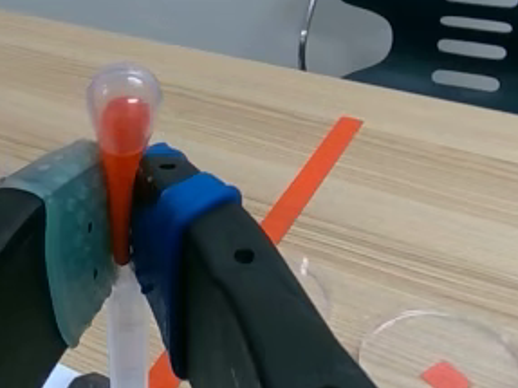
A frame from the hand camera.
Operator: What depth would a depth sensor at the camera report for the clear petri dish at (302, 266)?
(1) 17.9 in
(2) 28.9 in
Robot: 1
